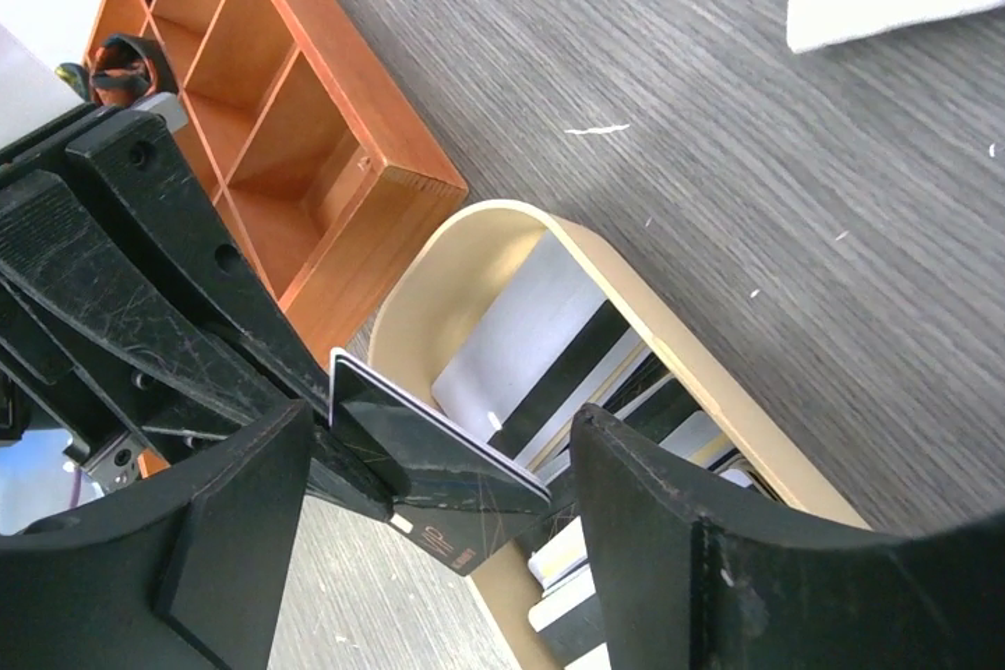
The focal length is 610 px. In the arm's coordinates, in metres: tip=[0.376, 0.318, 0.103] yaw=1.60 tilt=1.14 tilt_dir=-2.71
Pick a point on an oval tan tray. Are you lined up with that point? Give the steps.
Oval tan tray: pixel (475, 251)
Spot straight below the gripper: (599, 414)
Error right in the picture: about -0.032 m
Error up in the picture: about 0.059 m
Picture right, in the arm's axes = (cos(yaw), sin(yaw)) = (cos(1.60), sin(1.60)) = (-0.029, 1.000)
Picture up, in the arm's axes = (-sin(yaw), cos(yaw)) = (-1.000, -0.029)
Move = error right * picture right + error up * picture up = -0.032 * (-0.029, 1.000) + 0.059 * (-1.000, -0.029) = (-0.058, -0.034) m
Goal = tip + move = (0.376, 0.318) + (-0.058, -0.034) = (0.318, 0.284) m
Length of the move = sqrt((-0.058)^2 + (-0.034)^2) = 0.067 m
Lined up (within 0.02 m)? 0.067 >= 0.02, so no
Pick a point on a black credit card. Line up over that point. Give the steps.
Black credit card: pixel (471, 499)
Spot straight below the gripper: (599, 414)
Error right in the picture: about 0.009 m (measured parallel to the ground, though from here the point appears left of the landing spot)
Error up in the picture: about -0.020 m
Picture right, in the arm's axes = (cos(yaw), sin(yaw)) = (cos(1.60), sin(1.60)) = (-0.029, 1.000)
Picture up, in the arm's axes = (-sin(yaw), cos(yaw)) = (-1.000, -0.029)
Move = error right * picture right + error up * picture up = 0.009 * (-0.029, 1.000) + (-0.020) * (-1.000, -0.029) = (0.020, 0.010) m
Goal = tip + move = (0.376, 0.318) + (0.020, 0.010) = (0.396, 0.328) m
Length of the move = sqrt(0.020^2 + 0.010^2) = 0.022 m
Lined up before the move (within 0.02 m)? 0.022 >= 0.02, so no
